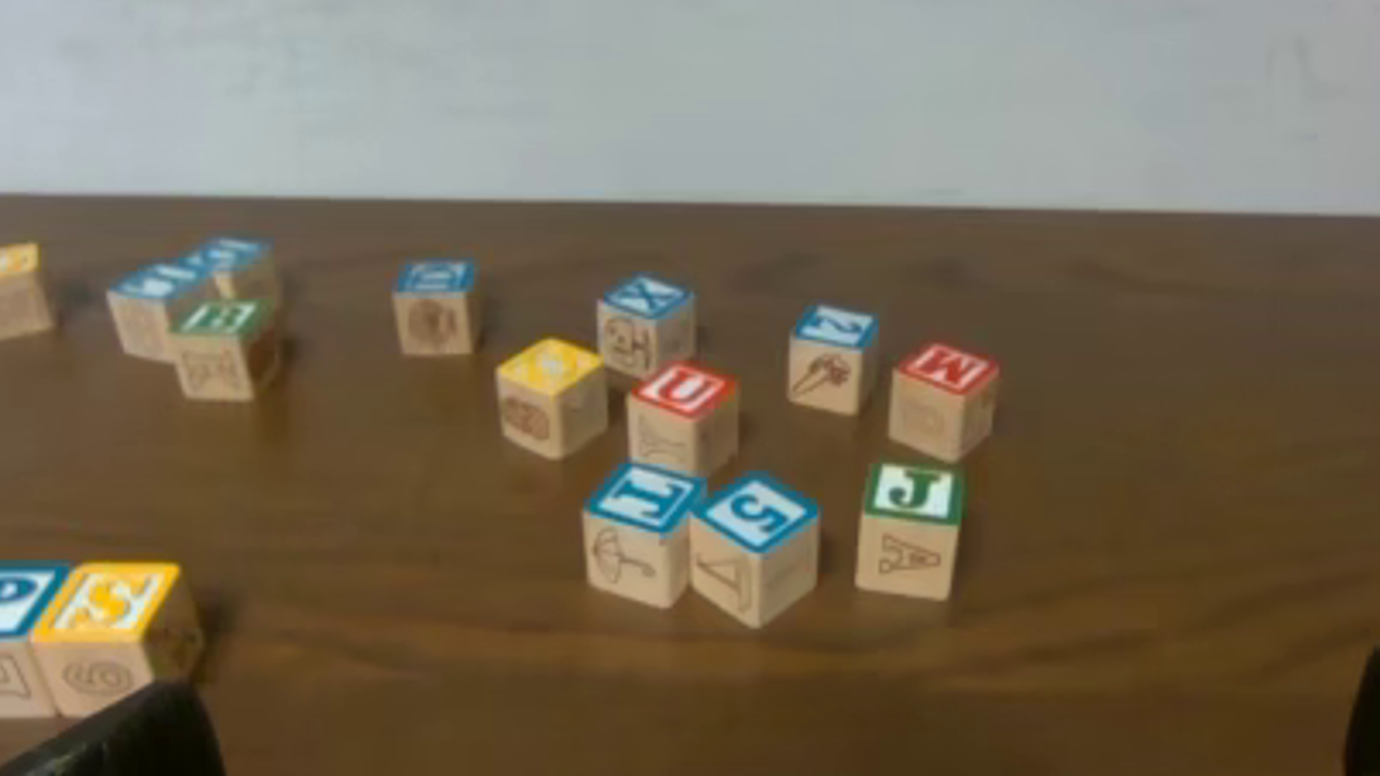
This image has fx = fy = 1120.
To grasp the block at pixel (756,527), the gripper must open about 3.9 cm.
